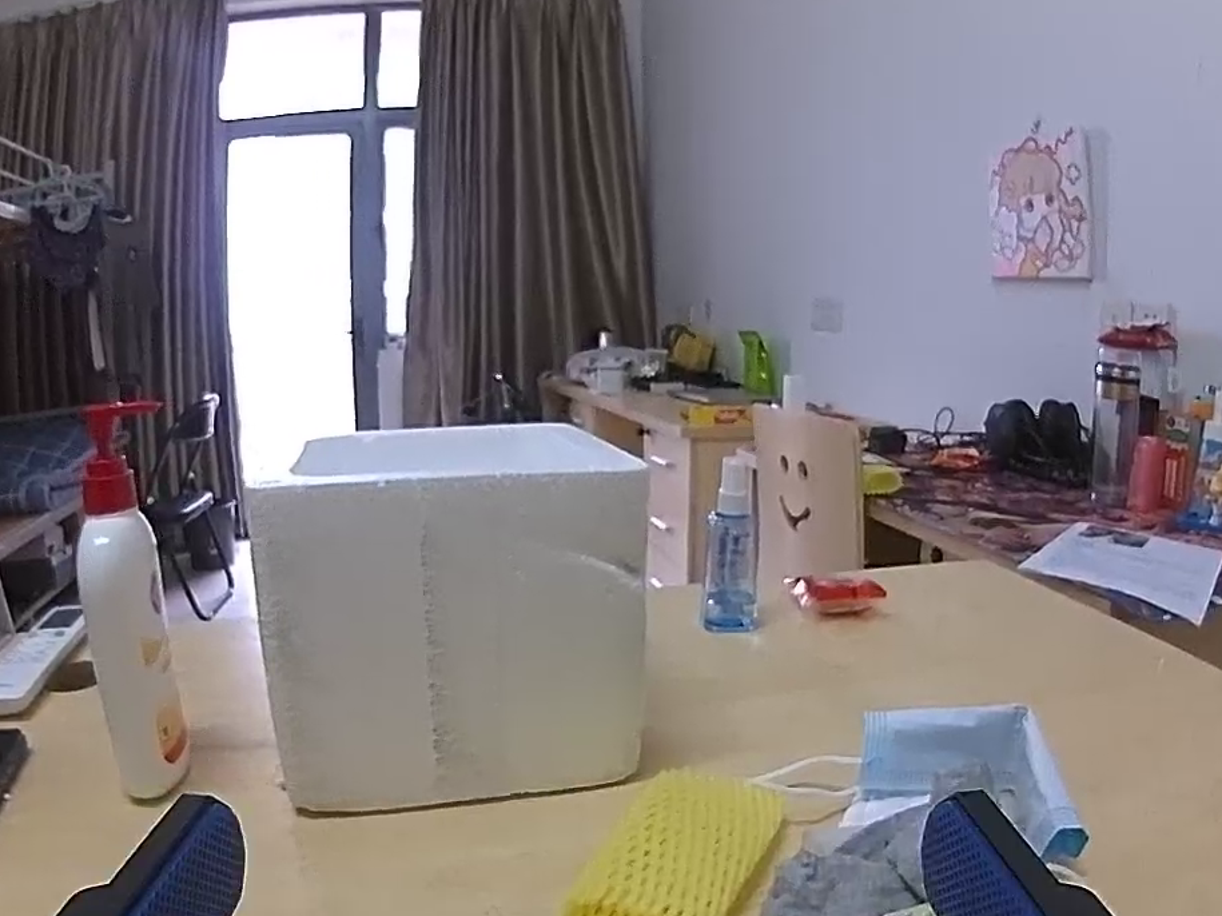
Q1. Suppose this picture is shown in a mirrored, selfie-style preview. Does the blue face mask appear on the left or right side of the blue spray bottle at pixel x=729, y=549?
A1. left

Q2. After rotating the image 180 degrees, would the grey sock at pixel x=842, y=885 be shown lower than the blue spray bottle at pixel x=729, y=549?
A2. no

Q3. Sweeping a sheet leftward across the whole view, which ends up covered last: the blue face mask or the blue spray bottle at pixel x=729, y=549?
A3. the blue spray bottle

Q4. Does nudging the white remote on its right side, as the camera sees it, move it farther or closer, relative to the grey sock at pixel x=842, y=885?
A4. farther

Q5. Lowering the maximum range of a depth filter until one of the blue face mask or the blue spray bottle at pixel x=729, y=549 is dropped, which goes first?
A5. the blue spray bottle

